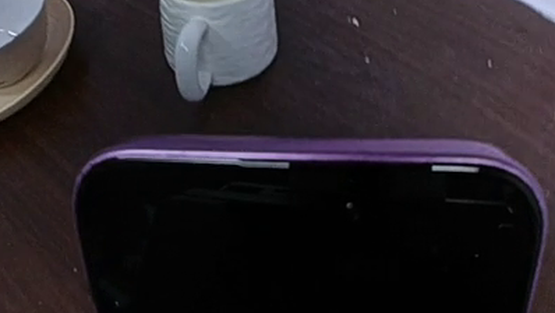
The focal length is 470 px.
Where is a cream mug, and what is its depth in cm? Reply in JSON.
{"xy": [216, 16], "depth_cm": 34.0}
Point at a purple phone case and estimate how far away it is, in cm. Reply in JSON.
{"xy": [307, 301], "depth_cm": 6.6}
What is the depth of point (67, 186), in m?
0.333
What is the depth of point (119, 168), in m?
0.064
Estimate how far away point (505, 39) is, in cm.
45.5
